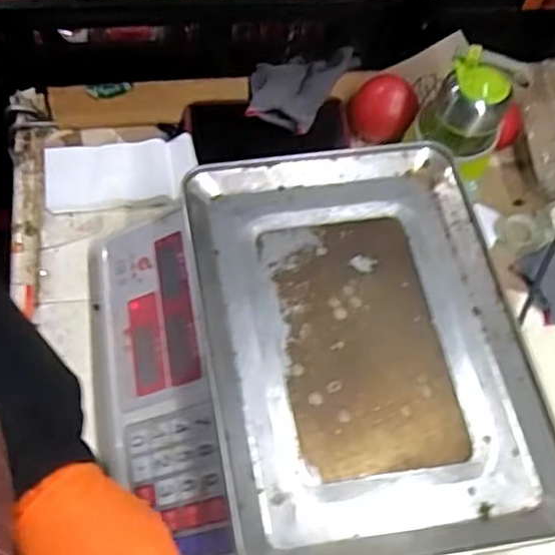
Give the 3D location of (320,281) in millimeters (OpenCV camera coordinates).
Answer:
(32, 2, 561)

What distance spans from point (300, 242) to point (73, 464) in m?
0.276

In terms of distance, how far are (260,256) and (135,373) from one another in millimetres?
143

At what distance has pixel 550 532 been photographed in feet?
1.575

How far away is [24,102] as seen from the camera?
0.713 m

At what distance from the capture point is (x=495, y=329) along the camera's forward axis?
1.816 feet

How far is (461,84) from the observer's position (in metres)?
0.632

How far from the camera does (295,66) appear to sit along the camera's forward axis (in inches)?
29.88

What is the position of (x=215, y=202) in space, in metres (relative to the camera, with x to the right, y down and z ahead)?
(-0.053, -0.063, 0.578)

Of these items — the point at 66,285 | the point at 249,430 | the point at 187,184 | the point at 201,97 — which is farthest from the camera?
the point at 201,97

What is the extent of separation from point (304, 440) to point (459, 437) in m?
0.113

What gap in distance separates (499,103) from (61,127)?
436mm

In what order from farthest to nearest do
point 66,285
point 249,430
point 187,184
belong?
point 66,285 → point 187,184 → point 249,430

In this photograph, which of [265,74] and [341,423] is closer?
[341,423]

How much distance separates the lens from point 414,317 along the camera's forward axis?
55.6cm

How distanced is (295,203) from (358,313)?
0.362 feet

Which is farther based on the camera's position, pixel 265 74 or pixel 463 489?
pixel 265 74

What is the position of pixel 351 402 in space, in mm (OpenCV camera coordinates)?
(53, 92, 519)

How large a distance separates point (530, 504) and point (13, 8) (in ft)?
2.080

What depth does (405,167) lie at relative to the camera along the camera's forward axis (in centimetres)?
61.6

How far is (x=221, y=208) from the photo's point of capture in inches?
22.73

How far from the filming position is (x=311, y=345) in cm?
53.5

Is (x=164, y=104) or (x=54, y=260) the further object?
(x=164, y=104)
